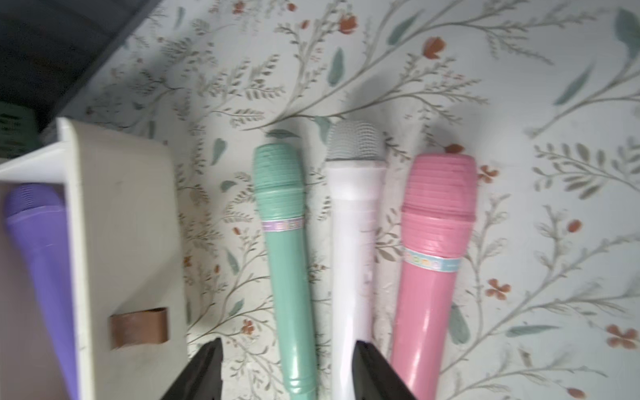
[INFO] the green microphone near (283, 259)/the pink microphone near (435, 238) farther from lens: the green microphone
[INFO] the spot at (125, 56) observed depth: 36.0 centimetres
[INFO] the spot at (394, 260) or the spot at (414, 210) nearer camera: the spot at (414, 210)
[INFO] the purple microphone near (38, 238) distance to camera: 21.7 centimetres
